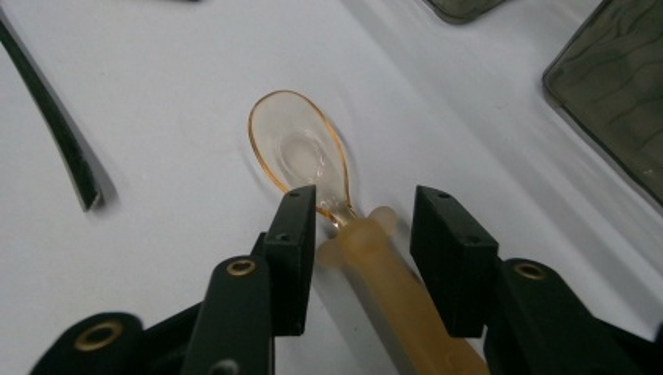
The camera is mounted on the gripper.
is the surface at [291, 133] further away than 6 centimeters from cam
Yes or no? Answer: Yes.
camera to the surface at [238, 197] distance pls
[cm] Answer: Roughly 12 centimeters.
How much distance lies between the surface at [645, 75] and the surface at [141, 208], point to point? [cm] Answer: Roughly 16 centimeters.
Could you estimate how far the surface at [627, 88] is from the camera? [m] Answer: Roughly 0.10 meters.
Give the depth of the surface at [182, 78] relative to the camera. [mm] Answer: Roughly 139 millimeters.
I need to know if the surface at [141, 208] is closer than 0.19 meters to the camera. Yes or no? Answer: Yes.
